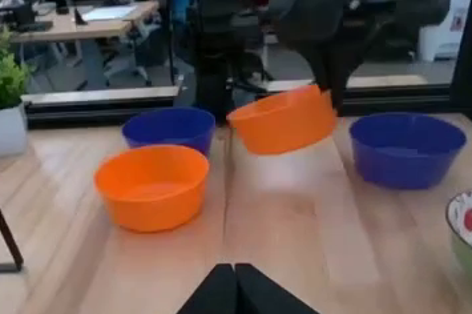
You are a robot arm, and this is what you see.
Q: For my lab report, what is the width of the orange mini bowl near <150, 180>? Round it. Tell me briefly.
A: Close to 11 cm.
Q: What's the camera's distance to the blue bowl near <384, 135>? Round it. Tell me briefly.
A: 52 cm or so.
